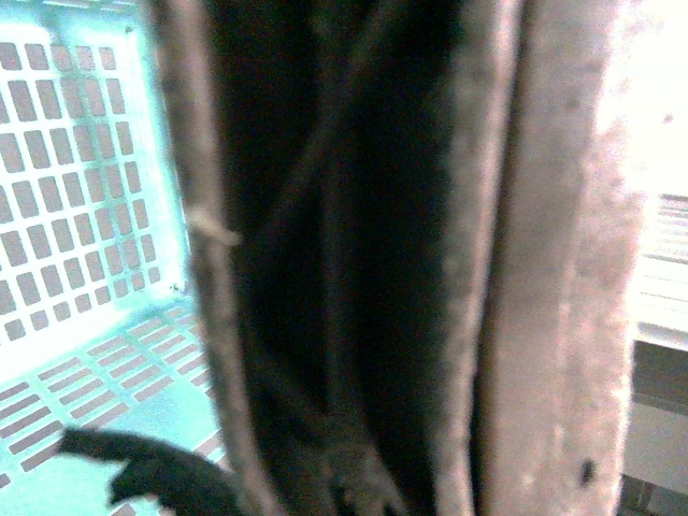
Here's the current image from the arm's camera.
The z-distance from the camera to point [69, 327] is 29.1 cm.
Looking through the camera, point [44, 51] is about 24.0 cm away.
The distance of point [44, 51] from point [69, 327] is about 17.2 cm.
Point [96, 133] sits 27.3 cm from the camera.
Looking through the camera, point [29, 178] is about 25.1 cm away.
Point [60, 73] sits 24.9 cm from the camera.
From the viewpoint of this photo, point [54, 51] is 24.3 cm away.
